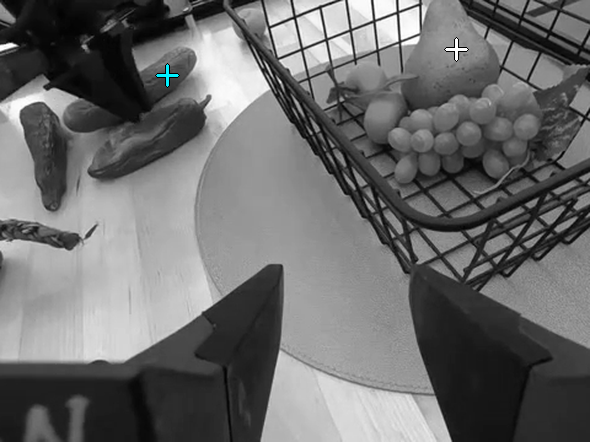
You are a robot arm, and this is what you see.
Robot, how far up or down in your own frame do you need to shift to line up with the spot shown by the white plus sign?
Jog 73 mm up.
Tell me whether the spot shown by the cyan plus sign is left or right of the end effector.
The answer is left.
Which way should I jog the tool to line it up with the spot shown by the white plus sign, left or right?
Looks like right.
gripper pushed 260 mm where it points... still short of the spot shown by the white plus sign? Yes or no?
No.
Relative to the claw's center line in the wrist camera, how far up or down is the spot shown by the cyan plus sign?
Around 56 mm up, I think.
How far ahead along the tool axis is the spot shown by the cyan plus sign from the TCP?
Estimated 372 mm.
